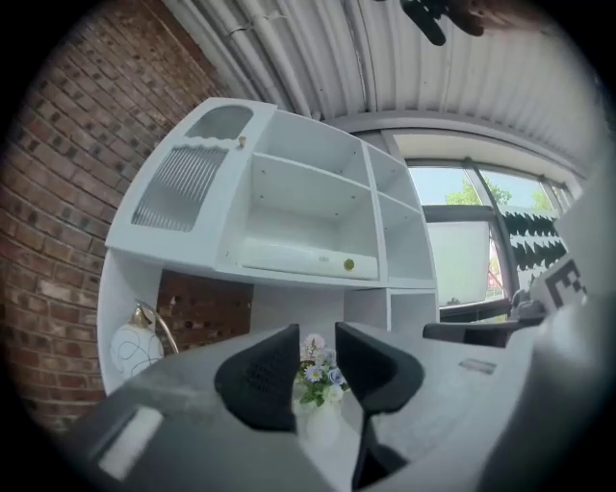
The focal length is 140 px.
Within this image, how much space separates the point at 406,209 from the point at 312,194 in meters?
0.382

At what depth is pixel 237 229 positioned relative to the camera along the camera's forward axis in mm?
365

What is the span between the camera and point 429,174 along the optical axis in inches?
42.68

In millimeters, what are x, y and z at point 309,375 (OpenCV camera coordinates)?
(-2, 275, 251)

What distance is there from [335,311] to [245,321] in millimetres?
569

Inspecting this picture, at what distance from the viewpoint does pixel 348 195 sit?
1.564ft

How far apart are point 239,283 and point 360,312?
710 millimetres

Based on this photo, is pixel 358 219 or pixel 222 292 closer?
pixel 358 219

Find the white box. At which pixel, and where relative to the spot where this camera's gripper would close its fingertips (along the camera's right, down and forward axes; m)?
[308, 258], offset (-0.012, -0.031, 0.189)

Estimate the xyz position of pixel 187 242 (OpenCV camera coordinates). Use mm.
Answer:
(-223, -9, 217)

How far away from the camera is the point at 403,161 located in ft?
2.900

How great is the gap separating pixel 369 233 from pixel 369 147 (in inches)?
17.22

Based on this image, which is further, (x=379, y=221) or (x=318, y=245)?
(x=318, y=245)

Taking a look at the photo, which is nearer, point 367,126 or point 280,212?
point 280,212

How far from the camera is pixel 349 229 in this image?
545 millimetres

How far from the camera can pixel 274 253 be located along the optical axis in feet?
0.931

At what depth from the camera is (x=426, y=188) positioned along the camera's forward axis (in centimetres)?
106.7

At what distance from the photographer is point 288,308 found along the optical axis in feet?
2.753
